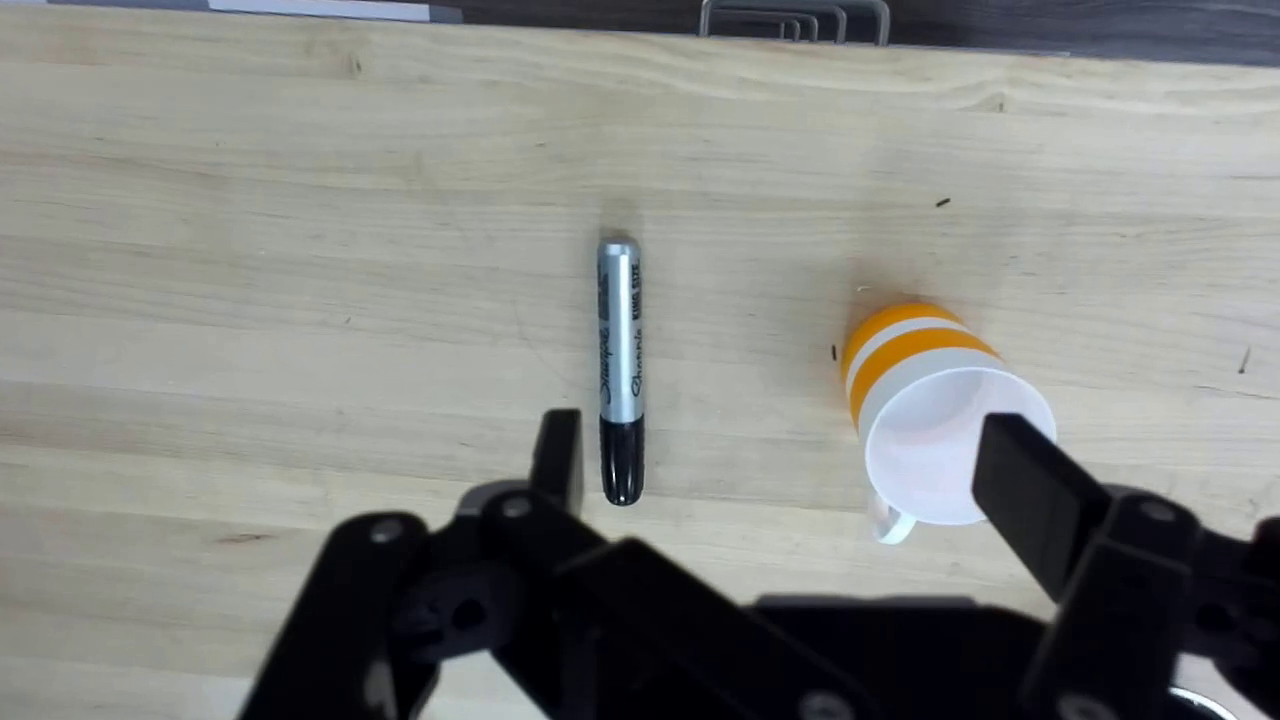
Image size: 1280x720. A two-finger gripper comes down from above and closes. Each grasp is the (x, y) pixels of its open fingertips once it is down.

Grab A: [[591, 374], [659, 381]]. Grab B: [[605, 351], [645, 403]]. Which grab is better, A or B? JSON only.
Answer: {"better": "A", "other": "too_narrow"}

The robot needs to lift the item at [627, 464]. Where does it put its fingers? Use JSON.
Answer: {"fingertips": [[584, 372], [664, 373]]}

